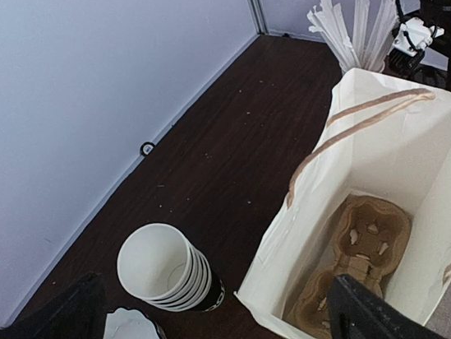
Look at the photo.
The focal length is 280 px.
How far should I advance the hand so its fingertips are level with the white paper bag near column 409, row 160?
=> About 6.7 inches.
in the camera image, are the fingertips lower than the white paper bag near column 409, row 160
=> Yes.
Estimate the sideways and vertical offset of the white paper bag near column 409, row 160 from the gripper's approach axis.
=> Right 8.5 inches, down 1.2 inches.
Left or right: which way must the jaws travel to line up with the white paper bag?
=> Right.
